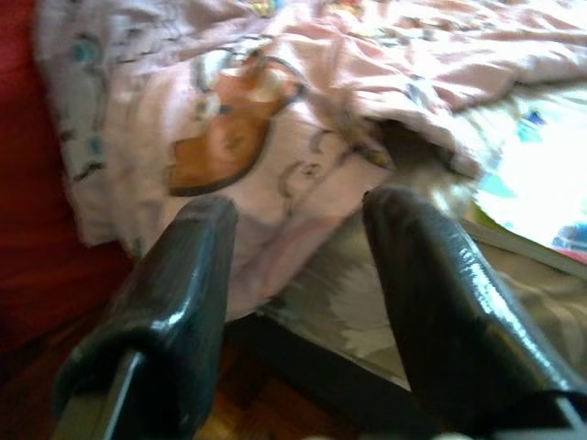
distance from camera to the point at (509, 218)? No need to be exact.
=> 30 cm
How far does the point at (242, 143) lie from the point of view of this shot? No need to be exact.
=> 35 cm
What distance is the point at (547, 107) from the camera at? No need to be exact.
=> 46 cm
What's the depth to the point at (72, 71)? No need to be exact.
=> 49 cm
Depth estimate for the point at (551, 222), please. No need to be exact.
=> 30 cm
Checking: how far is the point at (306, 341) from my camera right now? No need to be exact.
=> 46 cm
